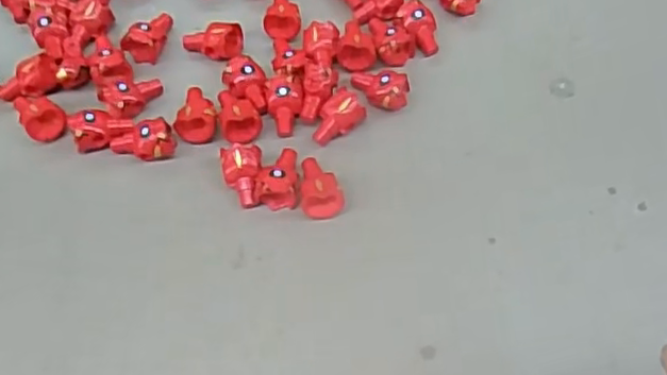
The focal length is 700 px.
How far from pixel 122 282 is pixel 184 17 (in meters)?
0.133

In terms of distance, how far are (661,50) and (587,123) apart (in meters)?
0.054

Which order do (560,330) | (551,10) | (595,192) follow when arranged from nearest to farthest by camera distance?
(560,330) < (595,192) < (551,10)

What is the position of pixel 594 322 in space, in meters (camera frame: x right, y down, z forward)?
(0.097, 0.050, 0.258)

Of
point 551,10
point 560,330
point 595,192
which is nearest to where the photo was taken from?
point 560,330

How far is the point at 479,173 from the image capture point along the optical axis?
0.958 ft

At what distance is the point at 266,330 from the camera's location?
266 millimetres

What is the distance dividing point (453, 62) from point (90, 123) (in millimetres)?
160

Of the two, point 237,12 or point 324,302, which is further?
point 237,12

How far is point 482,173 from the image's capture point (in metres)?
0.292

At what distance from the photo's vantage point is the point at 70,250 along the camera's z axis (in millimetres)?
282

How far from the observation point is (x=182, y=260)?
28.0cm

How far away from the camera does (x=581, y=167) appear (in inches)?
11.49

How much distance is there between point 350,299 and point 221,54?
124 mm

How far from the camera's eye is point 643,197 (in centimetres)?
28.4

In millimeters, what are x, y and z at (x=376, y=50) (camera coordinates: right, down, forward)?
(19, -61, 312)

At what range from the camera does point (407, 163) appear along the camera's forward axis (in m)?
0.295

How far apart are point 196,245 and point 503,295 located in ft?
0.404

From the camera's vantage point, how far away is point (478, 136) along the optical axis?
299 millimetres

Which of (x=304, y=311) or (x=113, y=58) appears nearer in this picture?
(x=304, y=311)

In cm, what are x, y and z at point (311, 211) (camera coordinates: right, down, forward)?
(-0.9, 1.0, 28.1)

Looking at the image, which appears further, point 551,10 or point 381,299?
point 551,10

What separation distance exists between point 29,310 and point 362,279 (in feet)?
0.419
